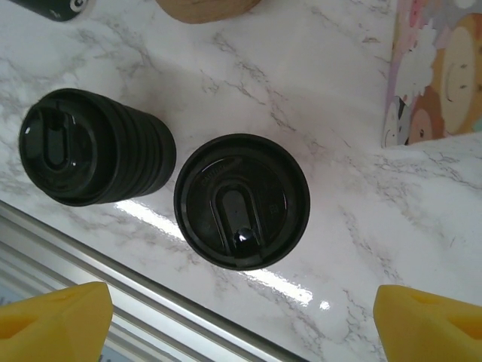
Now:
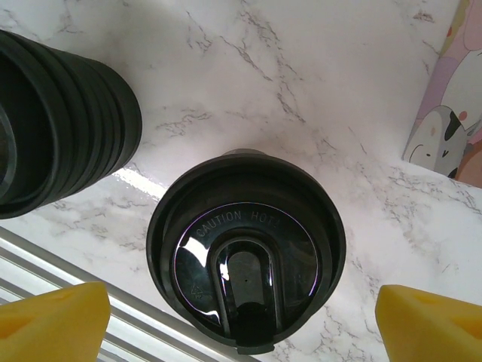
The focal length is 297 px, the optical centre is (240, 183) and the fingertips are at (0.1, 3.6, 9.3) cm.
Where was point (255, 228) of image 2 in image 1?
[238, 174]
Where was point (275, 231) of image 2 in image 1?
[251, 174]
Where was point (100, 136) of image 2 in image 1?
[145, 150]
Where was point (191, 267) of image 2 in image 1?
[200, 208]
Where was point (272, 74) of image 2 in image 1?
[264, 100]
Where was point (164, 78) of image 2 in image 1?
[189, 115]
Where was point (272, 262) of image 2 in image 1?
[251, 196]
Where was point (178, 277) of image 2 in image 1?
[193, 217]
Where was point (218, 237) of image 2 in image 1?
[215, 182]
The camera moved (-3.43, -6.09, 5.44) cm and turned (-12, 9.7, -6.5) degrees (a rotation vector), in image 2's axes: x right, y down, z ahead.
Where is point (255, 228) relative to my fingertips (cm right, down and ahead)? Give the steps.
Match in image 1: (238, 174)
Lens distortion: small
With the camera's turn undone = (238, 174) rotated by (12, -9.7, 6.5) degrees = (191, 107)
Parallax in y = 107 - 228 = -121 px
Pixels from centre = 107 - 183 = -76 px
Depth = (focal length · move down - pixels from centre · move ahead) / parallax = (297 · (-6.09) - (-76) · 5.44) / (-121) = (-1808.73 - (-413.44)) / (-121) = -1395.29 / (-121) = 11.5 cm
Right of the camera = (x - centre x) · depth / focal length = (255 - 240) · 11.5 / 297 = 0.6 cm
Down from the camera = (y - centre y) · depth / focal length = (228 - 183) · 11.5 / 297 = 1.7 cm
From the fingertips = (right, down, depth) - fingertips = (0.6, 1.7, 11.5) - (0.1, 3.6, 9.3) = (0.5, -1.9, 2.2) cm
Between the fingers? no
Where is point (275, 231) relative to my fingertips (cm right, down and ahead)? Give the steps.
Match in image 1: (251, 174)
Lens distortion: small
With the camera's turn undone = (251, 174) rotated by (12, -9.7, 6.5) degrees = (205, 109)
Parallax in y = 109 - 231 = -122 px
Pixels from centre = 109 - 183 = -74 px
Depth = (focal length · move down - pixels from centre · move ahead) / parallax = (297 · (-6.09) - (-74) · 5.44) / (-122) = (-1808.73 - (-402.56)) / (-122) = -1406.17 / (-122) = 11.5 cm
Right of the camera = (x - centre x) · depth / focal length = (275 - 240) · 11.5 / 297 = 1.4 cm
Down from the camera = (y - centre y) · depth / focal length = (231 - 183) · 11.5 / 297 = 1.9 cm
From the fingertips = (right, down, depth) - fingertips = (1.4, 1.9, 11.5) - (0.1, 3.6, 9.3) = (1.3, -1.7, 2.2) cm
Between the fingers? no
